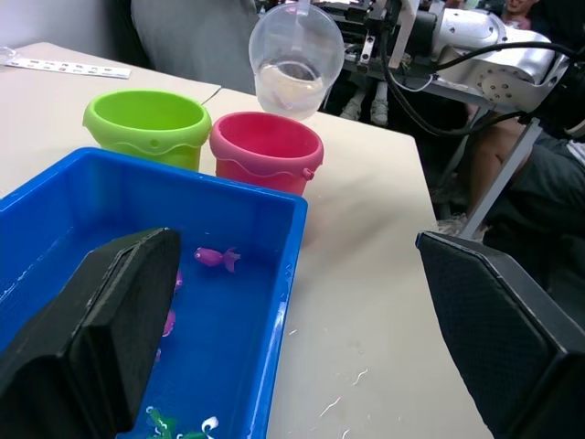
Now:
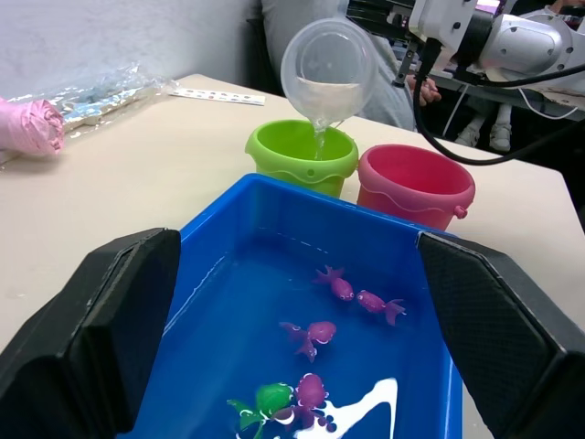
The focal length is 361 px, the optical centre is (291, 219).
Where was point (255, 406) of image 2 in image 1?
hidden
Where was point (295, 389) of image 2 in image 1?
hidden
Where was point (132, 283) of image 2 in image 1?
on the gripper
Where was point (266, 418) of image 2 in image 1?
hidden
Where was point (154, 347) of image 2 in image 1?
on the gripper
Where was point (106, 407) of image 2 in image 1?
on the gripper
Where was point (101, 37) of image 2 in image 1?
out of view
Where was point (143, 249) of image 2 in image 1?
on the gripper
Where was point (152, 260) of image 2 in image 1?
on the gripper
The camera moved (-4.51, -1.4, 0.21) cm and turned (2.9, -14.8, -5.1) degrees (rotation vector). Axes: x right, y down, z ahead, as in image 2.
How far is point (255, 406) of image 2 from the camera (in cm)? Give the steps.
Same point in image 1: hidden, so can't triangulate
Depth by eye ≈ 21.1 cm
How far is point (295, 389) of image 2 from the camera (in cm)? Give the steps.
Same point in image 1: hidden, so can't triangulate
Depth by eye ≈ 22.3 cm
